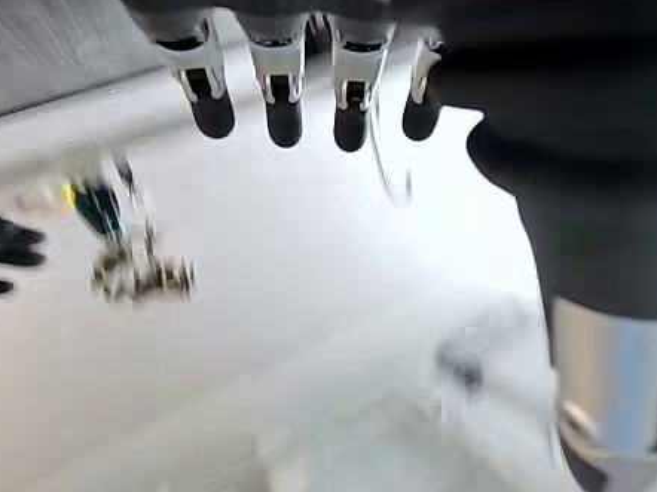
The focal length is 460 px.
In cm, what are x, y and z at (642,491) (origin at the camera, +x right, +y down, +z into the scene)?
(6.3, 4.9, 9.0)

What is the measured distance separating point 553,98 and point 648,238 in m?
0.02

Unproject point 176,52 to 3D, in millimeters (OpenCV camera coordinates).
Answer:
(-39, -50, 123)

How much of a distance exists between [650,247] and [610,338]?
0.02 metres

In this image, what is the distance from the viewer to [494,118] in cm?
6.3

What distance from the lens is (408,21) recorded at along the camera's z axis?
66 mm

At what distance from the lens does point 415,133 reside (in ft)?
0.73

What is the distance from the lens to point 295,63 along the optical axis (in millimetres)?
177

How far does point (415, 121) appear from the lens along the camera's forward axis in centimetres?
21.4

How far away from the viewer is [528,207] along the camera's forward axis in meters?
0.07

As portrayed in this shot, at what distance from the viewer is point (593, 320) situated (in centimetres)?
7.2

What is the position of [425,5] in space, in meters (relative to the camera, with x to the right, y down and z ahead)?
(0.013, -0.031, 0.059)

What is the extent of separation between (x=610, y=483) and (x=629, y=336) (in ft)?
0.13

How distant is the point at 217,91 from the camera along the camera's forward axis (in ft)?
0.52

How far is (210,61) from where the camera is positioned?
13.5cm
